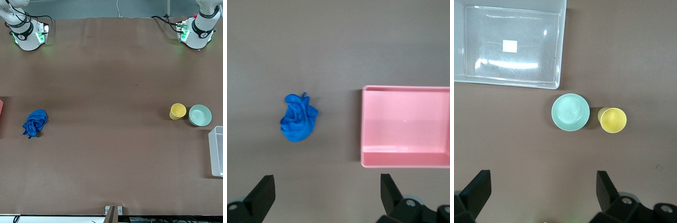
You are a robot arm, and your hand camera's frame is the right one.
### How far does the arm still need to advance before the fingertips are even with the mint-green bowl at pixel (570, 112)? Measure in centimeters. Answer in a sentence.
Only counting the approach direction, the mint-green bowl at pixel (570, 112) is forward of the fingertip plane by 44.4 centimeters.

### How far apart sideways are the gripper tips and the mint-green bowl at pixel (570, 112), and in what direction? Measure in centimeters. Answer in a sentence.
Lining my fingers up with the mint-green bowl at pixel (570, 112) takes a sideways move of 6.3 centimeters to the right.

